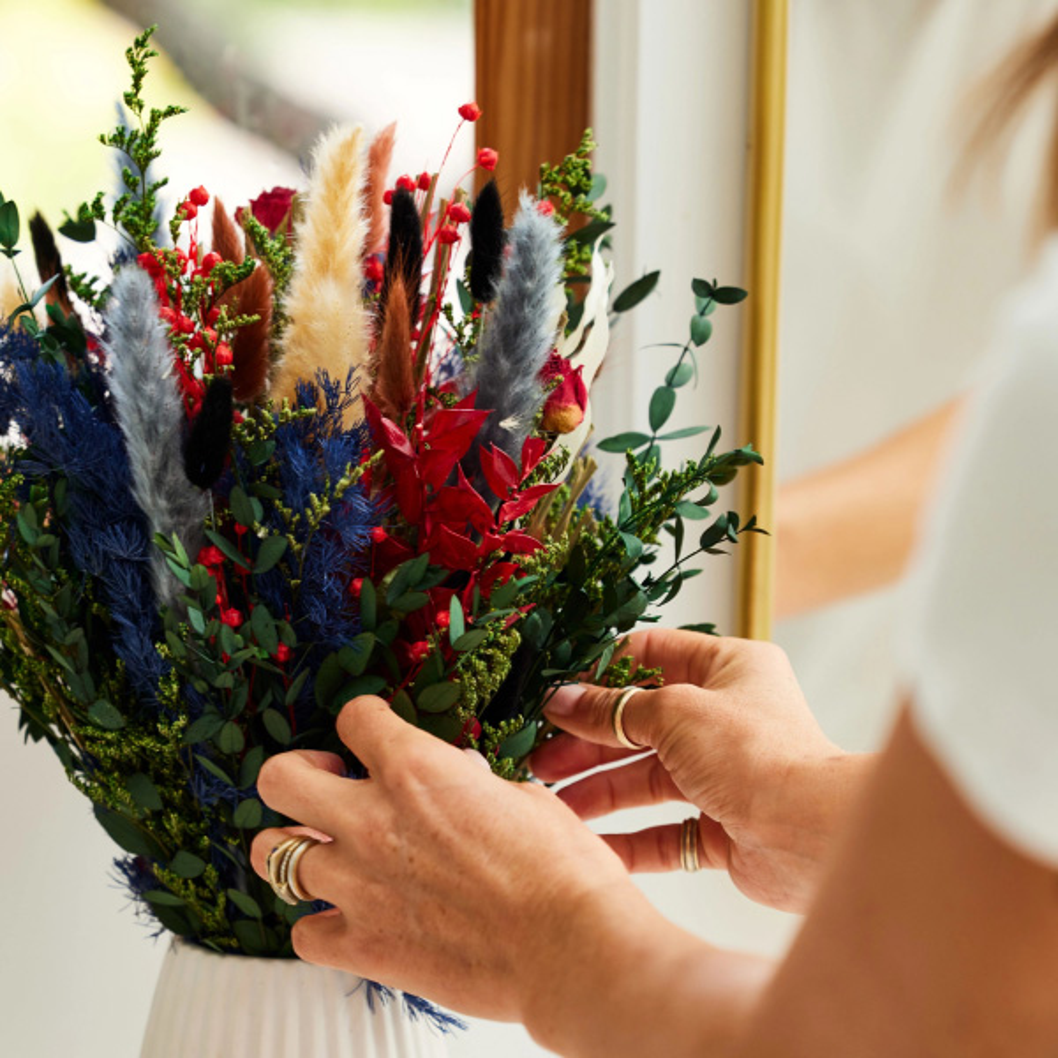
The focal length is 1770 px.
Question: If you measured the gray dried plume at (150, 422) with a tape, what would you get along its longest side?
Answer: Approximately 4.8 inches

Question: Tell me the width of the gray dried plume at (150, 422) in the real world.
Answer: Approximately 0.9 inches

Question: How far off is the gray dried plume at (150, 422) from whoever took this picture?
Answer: Approximately 25.8 inches

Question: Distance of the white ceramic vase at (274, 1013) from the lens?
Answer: Approximately 27.8 inches

